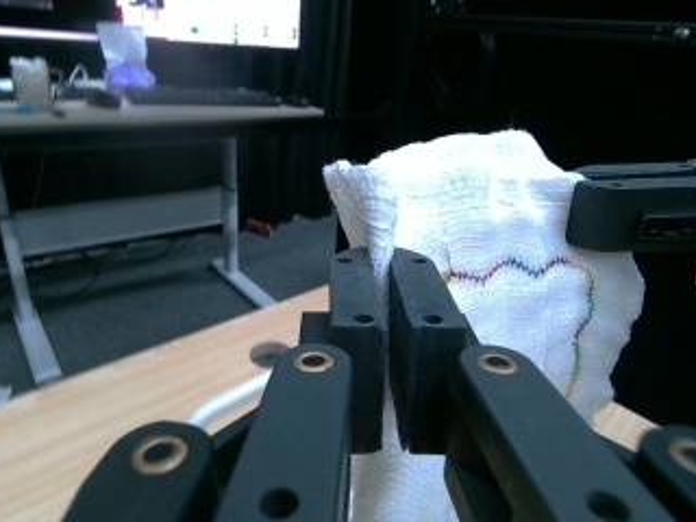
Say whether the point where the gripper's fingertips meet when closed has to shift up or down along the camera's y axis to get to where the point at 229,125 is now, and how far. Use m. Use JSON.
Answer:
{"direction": "up", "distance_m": 0.348}

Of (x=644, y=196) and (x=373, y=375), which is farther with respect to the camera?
(x=644, y=196)

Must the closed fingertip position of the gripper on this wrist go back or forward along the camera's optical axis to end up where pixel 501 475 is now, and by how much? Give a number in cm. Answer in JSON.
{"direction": "back", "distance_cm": 5.5}

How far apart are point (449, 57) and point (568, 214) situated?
1446mm

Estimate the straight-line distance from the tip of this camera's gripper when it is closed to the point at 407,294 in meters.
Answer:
0.02

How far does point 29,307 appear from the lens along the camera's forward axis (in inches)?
58.36

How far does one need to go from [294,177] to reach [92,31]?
4.038 ft

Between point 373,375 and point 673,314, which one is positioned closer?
point 373,375

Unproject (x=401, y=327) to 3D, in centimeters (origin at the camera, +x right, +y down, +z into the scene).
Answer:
(1.0, 1.2, 8.6)

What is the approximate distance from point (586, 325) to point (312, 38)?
7.804 feet

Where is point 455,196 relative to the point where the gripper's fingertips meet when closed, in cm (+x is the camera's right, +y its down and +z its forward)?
(2.7, -2.2, 3.6)

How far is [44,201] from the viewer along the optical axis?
5.522 ft

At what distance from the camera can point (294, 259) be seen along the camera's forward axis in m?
2.23

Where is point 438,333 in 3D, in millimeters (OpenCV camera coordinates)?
(15, 12, 78)

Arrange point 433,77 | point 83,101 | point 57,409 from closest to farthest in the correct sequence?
point 57,409, point 83,101, point 433,77

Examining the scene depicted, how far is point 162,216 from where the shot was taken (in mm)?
1717

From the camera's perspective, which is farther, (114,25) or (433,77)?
(433,77)

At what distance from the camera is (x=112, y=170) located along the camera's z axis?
1808 millimetres

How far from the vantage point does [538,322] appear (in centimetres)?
16.6

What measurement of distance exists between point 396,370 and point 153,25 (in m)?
1.78

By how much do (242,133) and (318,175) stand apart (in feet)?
4.61

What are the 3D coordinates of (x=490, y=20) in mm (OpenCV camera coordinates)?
(382, -646, 1277)

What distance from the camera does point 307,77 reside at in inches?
91.78

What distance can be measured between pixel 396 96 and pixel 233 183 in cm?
71.1

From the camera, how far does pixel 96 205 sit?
155.0cm

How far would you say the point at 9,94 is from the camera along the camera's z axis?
3.688 ft

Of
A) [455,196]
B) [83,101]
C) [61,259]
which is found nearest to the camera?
[455,196]
